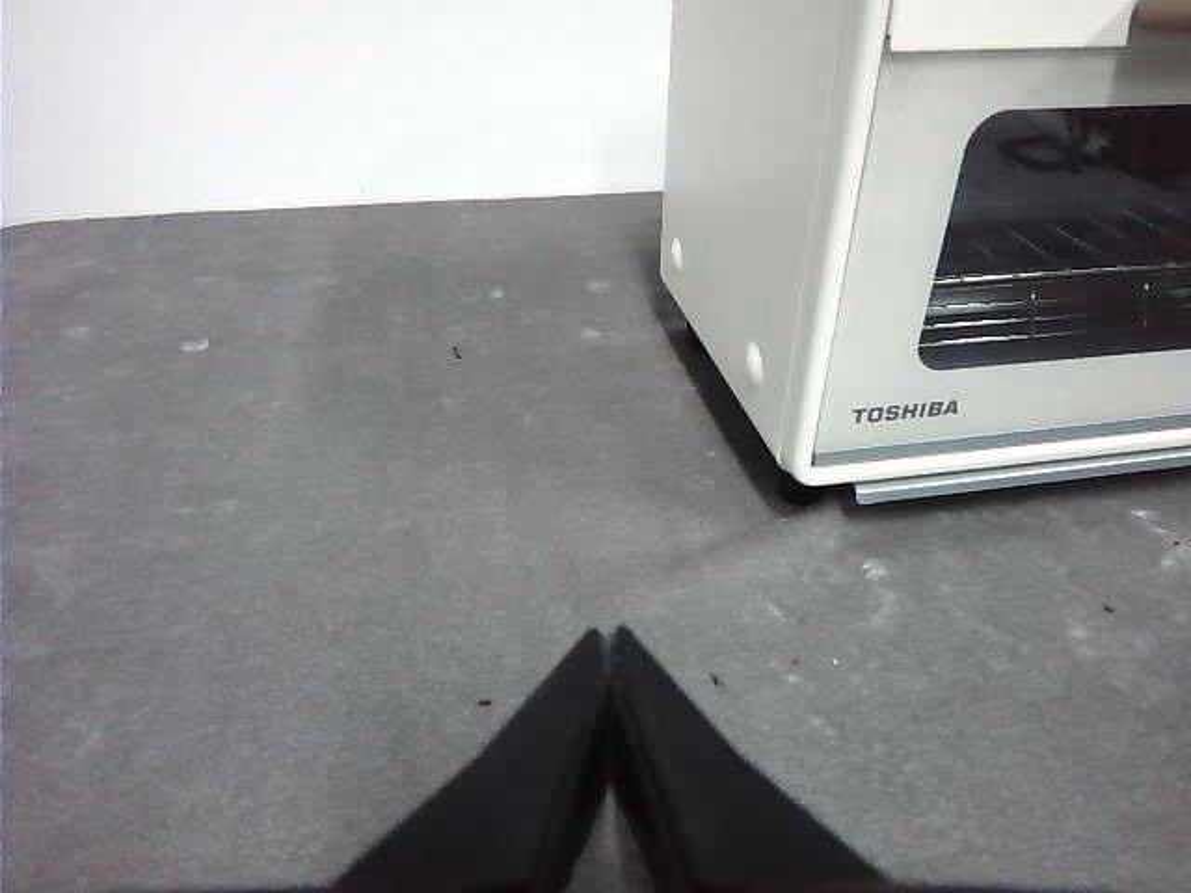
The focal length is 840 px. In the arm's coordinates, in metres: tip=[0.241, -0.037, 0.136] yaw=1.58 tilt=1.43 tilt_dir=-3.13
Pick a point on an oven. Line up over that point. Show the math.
Oven: at (784, 244)
Going straight down, the gripper lands: below the picture
Offset right in the picture: about 0.060 m
Offset up in the picture: about 0.200 m
Picture right, in the arm's axes = (cos(yaw), sin(yaw)) = (cos(1.58), sin(1.58)) = (-0.009, 1.000)
Picture up, in the arm's axes = (-sin(yaw), cos(yaw)) = (-1.000, -0.009)
Move = offset right * picture right + offset up * picture up = 0.060 * (-0.009, 1.000) + 0.200 * (-1.000, -0.009) = (-0.201, 0.058) m
Goal = tip + move = (0.241, -0.037) + (-0.201, 0.058) = (0.040, 0.021) m
Length of the move = sqrt((-0.201)^2 + 0.058^2) = 0.209 m
Lined up before moving (within 0.02 m)? 0.209 >= 0.02, so no
